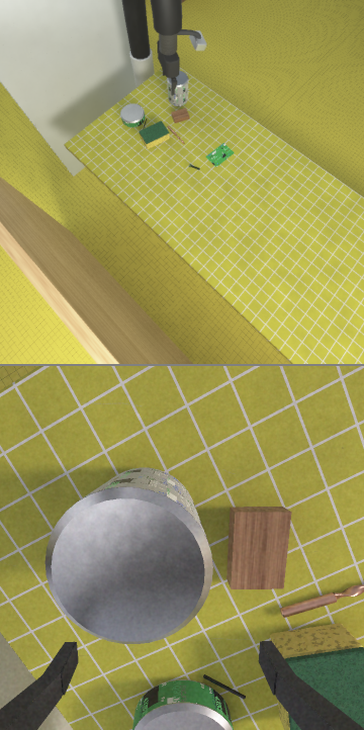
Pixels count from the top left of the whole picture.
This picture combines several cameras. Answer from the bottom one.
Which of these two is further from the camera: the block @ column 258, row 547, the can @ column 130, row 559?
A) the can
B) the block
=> B
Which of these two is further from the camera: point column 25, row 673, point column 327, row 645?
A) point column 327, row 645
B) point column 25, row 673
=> B
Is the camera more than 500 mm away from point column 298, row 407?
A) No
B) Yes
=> A
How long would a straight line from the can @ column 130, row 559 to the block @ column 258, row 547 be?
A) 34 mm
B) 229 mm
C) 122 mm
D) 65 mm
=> C
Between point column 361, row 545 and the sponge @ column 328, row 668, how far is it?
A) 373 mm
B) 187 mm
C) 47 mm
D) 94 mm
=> D
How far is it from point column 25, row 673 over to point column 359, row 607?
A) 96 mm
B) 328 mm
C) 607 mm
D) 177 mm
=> C
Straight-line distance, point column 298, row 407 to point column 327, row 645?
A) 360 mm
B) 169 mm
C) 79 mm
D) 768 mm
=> B
